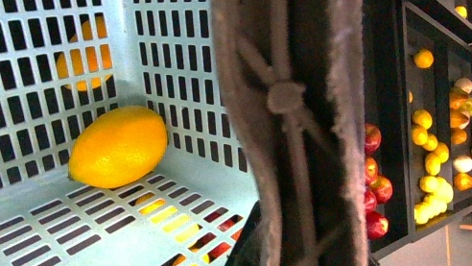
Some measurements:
To fit around the lemon at (121, 148), the fingers should spread 5.9 centimetres.
Measured end to end, the lemon at (121, 148) is approximately 8.4 centimetres.
